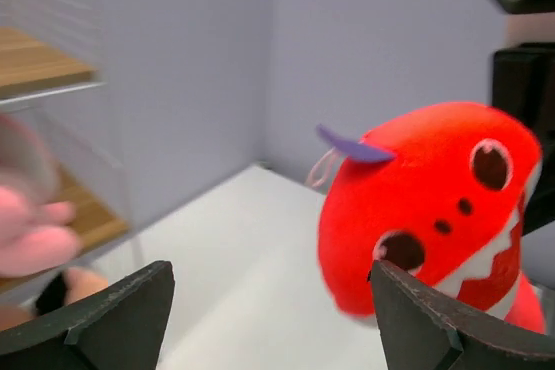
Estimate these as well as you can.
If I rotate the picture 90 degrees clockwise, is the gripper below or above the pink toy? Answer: below
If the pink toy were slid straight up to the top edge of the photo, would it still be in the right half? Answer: no
